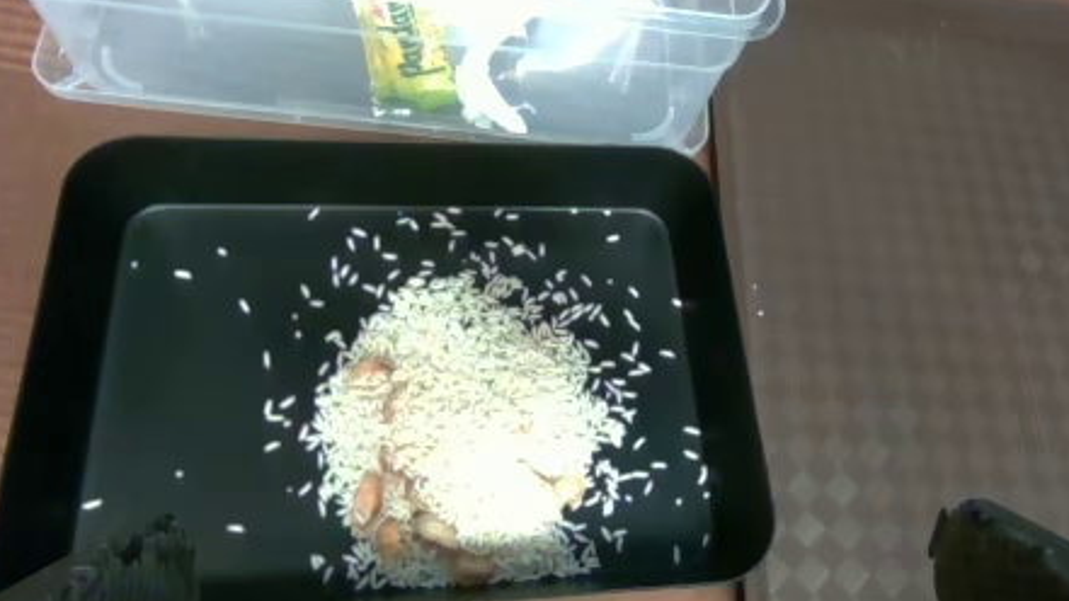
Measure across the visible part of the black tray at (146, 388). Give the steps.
Physical span ≈ 27.6 cm
Edge pixels: (24, 375), (746, 391)
Span in the image = sqrt((746 - 24)^2 + (391 - 375)^2) = 722 px
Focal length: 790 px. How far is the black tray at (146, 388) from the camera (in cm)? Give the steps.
Distance from the camera = focal length * physical span / span in the image = 790 * 27.6 / 722 = 30.2 cm
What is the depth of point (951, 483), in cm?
35.4
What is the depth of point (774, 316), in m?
0.377
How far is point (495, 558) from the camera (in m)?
0.306
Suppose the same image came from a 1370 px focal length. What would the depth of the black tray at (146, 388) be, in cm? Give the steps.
Distance from the camera = focal length * physical span / span in the image = 1370 * 27.6 / 722 = 52.4 cm
